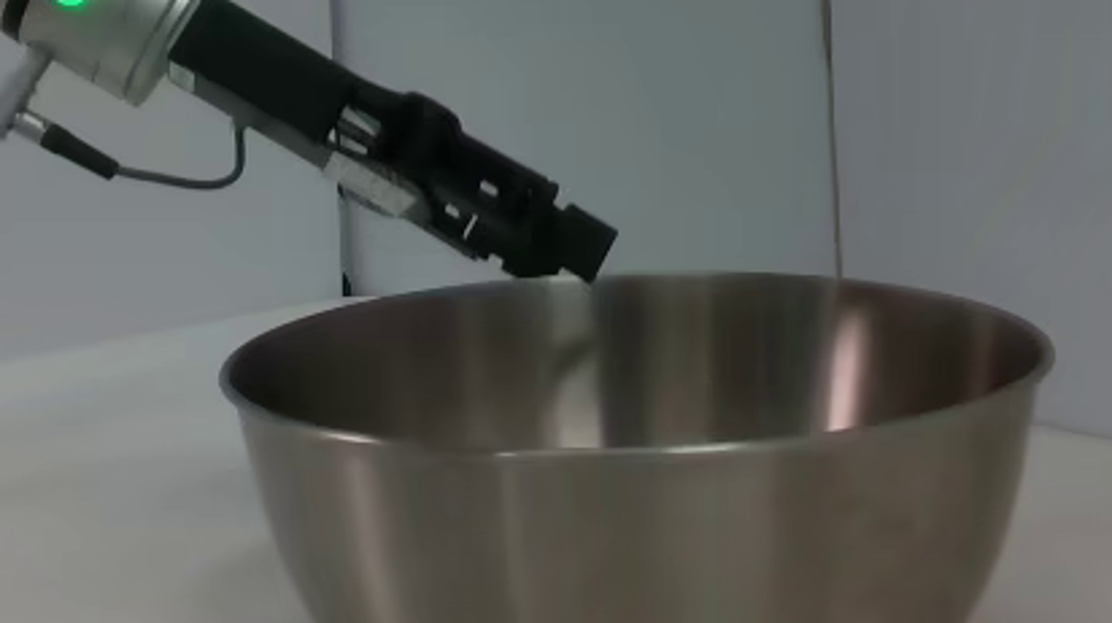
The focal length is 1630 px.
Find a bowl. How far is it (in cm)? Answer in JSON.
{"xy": [676, 500], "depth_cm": 34.6}
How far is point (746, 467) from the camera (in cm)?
34.1
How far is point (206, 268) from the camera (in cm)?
103.9
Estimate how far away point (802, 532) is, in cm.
34.5
